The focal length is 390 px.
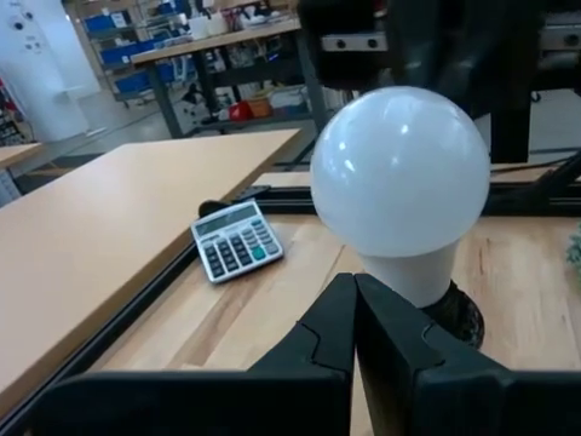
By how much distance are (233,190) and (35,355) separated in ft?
1.572

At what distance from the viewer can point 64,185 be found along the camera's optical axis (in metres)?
1.251

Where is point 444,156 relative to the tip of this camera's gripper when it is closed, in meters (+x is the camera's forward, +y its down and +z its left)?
(0.018, -0.040, -0.033)

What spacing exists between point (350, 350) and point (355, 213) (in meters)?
0.072

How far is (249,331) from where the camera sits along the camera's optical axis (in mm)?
485

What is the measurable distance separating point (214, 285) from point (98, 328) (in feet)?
0.584

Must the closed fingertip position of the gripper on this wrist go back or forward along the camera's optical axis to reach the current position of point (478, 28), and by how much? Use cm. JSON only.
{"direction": "forward", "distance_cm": 6.5}

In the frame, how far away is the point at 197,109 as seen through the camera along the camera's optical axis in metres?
3.555

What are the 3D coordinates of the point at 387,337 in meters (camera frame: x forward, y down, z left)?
(0.070, 0.022, -0.018)

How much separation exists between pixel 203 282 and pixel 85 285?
0.222 metres

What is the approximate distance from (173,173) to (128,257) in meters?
0.416

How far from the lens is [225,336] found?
0.489m

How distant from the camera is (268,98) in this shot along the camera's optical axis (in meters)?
3.029

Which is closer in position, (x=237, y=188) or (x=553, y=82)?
(x=553, y=82)

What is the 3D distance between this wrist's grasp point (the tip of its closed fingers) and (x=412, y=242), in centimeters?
3.3

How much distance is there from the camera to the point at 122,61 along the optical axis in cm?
542.7

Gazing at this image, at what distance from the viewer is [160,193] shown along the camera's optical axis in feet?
3.215

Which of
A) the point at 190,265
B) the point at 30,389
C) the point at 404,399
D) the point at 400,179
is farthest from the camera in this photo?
the point at 190,265

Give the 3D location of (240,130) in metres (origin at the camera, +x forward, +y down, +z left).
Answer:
(3.247, -0.718, 0.406)

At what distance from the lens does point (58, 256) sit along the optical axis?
799 mm

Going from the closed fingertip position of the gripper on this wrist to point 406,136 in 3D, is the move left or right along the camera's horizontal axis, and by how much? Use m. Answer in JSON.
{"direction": "right", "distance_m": 0.020}

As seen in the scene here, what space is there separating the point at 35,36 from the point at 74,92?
0.704 m

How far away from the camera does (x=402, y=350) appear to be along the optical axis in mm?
63

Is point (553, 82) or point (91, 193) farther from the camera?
point (91, 193)

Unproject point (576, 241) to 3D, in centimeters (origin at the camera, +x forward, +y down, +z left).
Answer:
(43.2, 2.8, -33.5)

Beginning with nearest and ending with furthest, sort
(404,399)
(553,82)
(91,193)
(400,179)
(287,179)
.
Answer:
(404,399)
(400,179)
(553,82)
(287,179)
(91,193)
